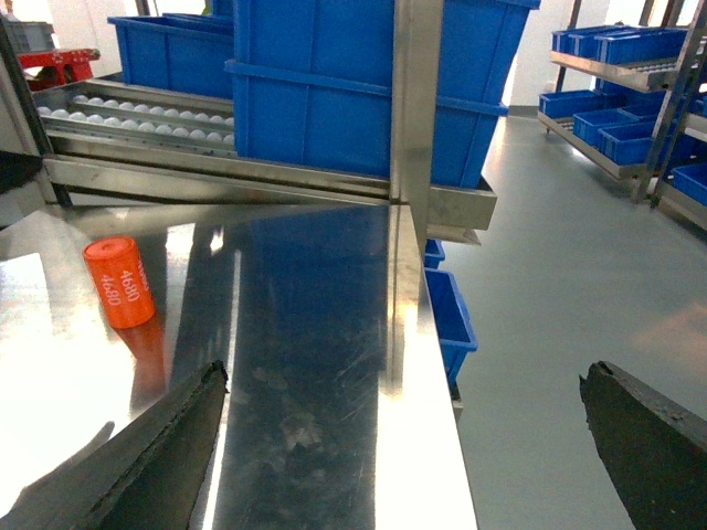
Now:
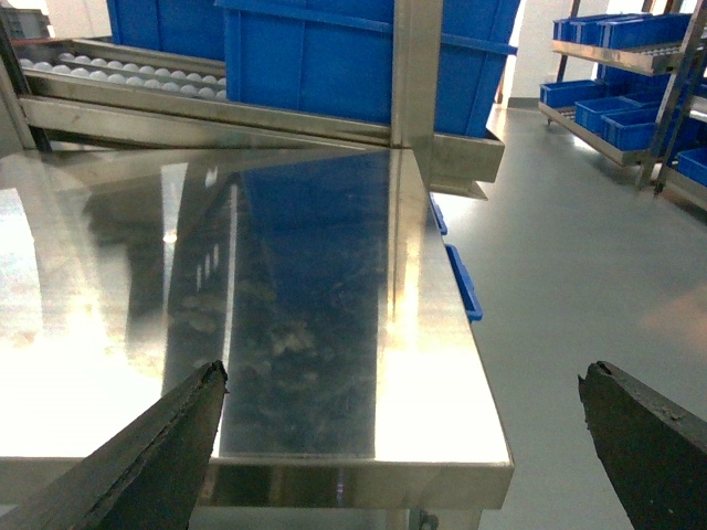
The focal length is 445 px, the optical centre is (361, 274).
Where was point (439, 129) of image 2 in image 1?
[435, 182]
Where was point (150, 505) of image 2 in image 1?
on the gripper
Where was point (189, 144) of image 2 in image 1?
[200, 197]
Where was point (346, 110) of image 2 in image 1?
[347, 163]
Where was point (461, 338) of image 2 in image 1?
[447, 433]
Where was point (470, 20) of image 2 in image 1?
[464, 84]
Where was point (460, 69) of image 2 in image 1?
[455, 127]
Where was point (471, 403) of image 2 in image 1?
[453, 503]
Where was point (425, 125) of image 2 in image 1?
[422, 183]
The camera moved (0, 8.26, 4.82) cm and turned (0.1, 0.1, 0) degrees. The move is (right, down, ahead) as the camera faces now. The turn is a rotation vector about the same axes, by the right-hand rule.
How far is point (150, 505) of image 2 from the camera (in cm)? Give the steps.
Same point in image 1: it moves with the camera, so can't triangulate
Depth by eye ≈ 7.5 cm
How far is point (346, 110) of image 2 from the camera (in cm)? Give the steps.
Same point in image 1: (347, 163)
Lens distortion: small
Without the rotation = (347, 163) rotated by (-0.1, -0.1, 0) degrees = (346, 164)
Shift in y = 164 - 110 = 54 px
Pixels from centre = 164 - 274 = -110 px
Depth = (focal length × move down - pixels from centre × move ahead) / shift = (445 × 8.26 - (-110) × 4.82) / 54 = (3675.7 - (-530.2)) / 54 = 4205.9 / 54 = 77.9 cm
